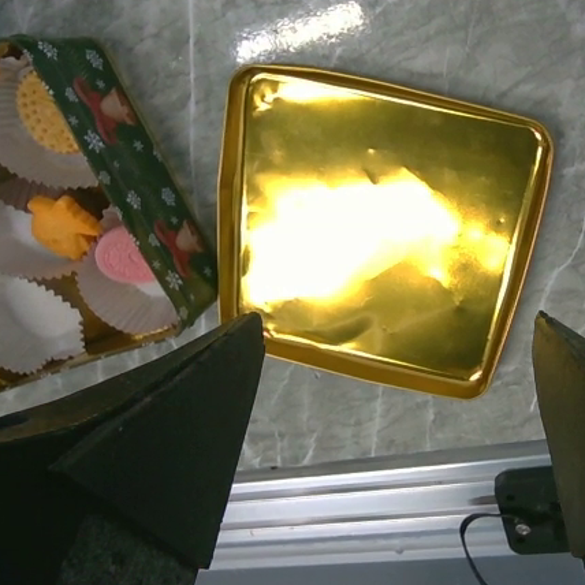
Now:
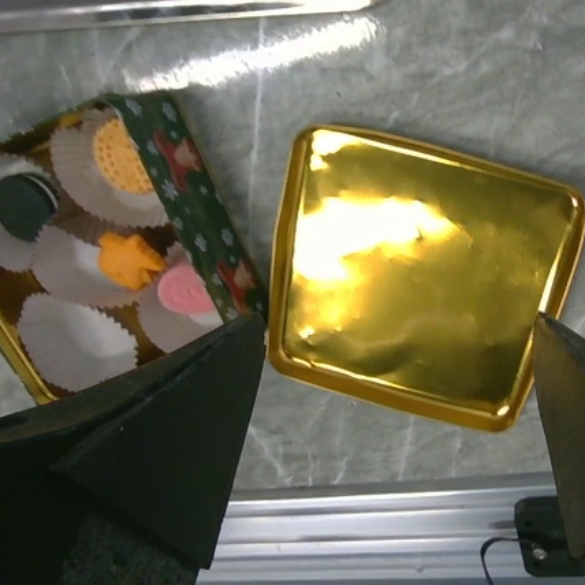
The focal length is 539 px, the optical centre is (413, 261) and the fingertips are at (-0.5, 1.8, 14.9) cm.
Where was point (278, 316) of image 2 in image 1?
[230, 283]
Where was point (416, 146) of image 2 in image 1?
[364, 86]
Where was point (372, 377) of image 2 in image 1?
[336, 346]
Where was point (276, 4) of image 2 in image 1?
out of view
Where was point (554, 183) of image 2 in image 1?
[516, 118]
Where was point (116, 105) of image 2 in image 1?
[27, 48]
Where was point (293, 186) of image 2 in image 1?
[235, 139]
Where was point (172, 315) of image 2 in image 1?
[116, 284]
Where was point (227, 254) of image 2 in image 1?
[168, 215]
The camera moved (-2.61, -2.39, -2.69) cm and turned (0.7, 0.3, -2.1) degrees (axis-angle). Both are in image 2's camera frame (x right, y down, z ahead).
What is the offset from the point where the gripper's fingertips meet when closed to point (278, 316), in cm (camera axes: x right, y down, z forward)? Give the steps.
Match in image 1: (230, 283)
Lens distortion: small
Without the rotation = (230, 283) rotated by (-0.7, -0.3, 2.1) degrees = (226, 283)
Parallax in x = 226 − 278 = -52 px
Pixels from centre = 226 − 413 = -187 px
Depth = (focal length × move right − pixels from centre × move ahead) / parallax = (539 × (-2.61) − (-187) × (-2.69)) / (-52) = (-1406.79 − 503.03) / (-52) = -1909.82 / (-52) = 36.7 cm
Right of the camera = (x − centre x) × depth / focal length = (278 − 413) × 36.7 / 539 = -9.2 cm
Down from the camera = (y − centre y) × depth / focal length = (316 − 261) × 36.7 / 539 = 3.7 cm
Offset = (right, down, depth) − fingertips = (-9.2, 3.7, 36.7) − (-0.5, 1.8, 14.9) = (-8.7, 1.9, 21.8) cm
Would closing now pinch that exact spot? no
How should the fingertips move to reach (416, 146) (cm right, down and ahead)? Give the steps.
Match in image 1: (364, 86)
Lens distortion: small
Without the rotation = (364, 86) rotated by (-0.7, -0.3, 2.1) degrees = (368, 91)
Parallax in y = 91 − 146 = -55 px
Pixels from centre = 91 − 261 = -170 px
Depth = (focal length × move down − pixels from centre × move ahead) / parallax = (539 × (-2.39) − (-170) × (-2.69)) / (-55) = (-1288.21 − 457.3) / (-55) = -1745.51 / (-55) = 31.7 cm
Right of the camera = (x − centre x) × depth / focal length = (416 − 413) × 31.7 / 539 = 0.2 cm
Down from the camera = (y − centre y) × depth / focal length = (146 − 261) × 31.7 / 539 = -6.8 cm
Offset = (right, down, depth) − fingertips = (0.2, -6.8, 31.7) − (-0.5, 1.8, 14.9) = (0.7, -8.6, 16.8) cm
Would closing now pinch that exact spot? no
